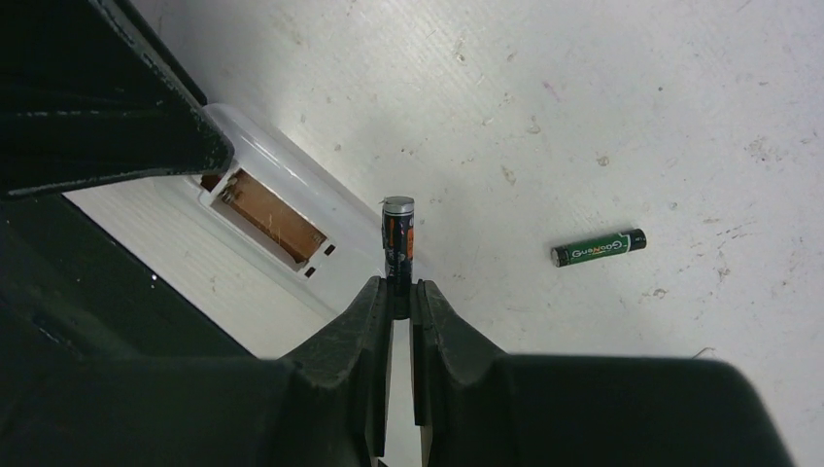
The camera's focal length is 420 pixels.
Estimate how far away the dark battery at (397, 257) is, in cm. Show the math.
True size ≈ 3.3 cm
Opposite edges: (397, 197), (397, 297)
Size in the image = 297 - 197 = 100 px
Distance = focal length * true size / size in the image = 420 * 3.3 / 100 = 13.9 cm
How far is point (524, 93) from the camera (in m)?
0.186
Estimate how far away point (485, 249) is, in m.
0.206
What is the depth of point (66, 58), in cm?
10.6
